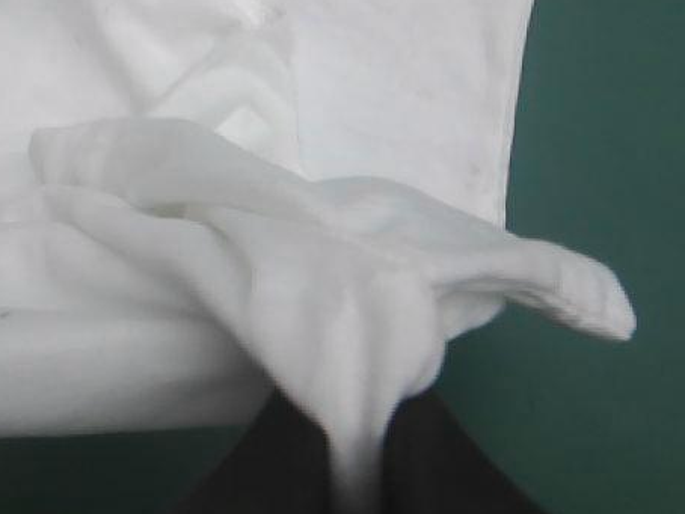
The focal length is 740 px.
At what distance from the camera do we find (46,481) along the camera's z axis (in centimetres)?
26.3

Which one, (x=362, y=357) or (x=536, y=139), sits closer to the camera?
(x=362, y=357)

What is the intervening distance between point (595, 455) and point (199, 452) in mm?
136

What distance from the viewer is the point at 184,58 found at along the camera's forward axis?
0.858 feet

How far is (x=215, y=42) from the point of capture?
264mm

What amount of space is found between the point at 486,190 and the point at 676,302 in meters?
0.078

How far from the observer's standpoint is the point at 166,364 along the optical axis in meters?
0.149

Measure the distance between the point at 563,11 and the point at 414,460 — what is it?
23.4 centimetres

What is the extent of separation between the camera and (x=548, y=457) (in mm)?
267

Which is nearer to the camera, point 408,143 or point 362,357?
point 362,357

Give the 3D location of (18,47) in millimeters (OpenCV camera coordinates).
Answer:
(-114, -74, 261)

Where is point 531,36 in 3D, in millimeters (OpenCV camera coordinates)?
(71, -83, 274)

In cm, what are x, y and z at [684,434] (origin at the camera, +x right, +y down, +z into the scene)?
(11.8, 6.1, 26.6)

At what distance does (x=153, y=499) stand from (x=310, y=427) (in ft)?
0.622

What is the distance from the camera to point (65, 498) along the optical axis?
0.263 metres

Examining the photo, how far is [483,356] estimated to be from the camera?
10.61 inches

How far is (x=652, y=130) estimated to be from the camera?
27.1 cm

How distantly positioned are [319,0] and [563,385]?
0.546 ft

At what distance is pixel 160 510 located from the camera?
0.260m

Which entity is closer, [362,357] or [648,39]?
[362,357]

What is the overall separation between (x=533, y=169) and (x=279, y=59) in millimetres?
101
